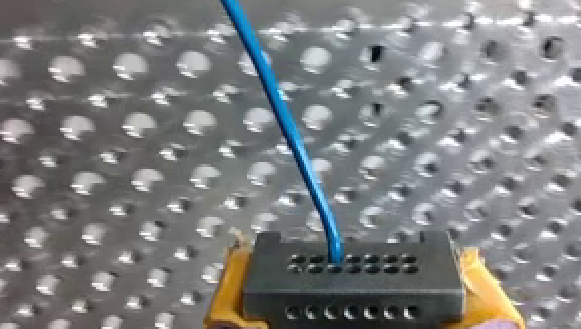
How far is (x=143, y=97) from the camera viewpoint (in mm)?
207

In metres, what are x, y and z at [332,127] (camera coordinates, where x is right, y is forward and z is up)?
(0.015, 0.211, 0.013)

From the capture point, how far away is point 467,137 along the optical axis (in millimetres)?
212

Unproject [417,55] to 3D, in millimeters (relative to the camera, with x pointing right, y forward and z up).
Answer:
(42, 201, 37)

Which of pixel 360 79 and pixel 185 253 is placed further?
pixel 185 253

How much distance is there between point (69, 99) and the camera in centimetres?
20.7

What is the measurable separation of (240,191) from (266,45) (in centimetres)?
5.3

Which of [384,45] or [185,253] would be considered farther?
[185,253]

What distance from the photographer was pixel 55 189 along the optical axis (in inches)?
8.61

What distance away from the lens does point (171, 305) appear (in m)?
0.24

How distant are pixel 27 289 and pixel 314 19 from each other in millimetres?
145

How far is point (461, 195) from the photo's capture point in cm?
22.0

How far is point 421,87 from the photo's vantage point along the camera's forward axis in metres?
0.20

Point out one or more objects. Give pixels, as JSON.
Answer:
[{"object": "blue cable", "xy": [266, 77]}, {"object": "black connector", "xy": [356, 277]}]

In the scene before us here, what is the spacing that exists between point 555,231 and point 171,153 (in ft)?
0.48

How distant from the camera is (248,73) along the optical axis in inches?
8.01

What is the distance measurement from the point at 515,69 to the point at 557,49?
0.01 m
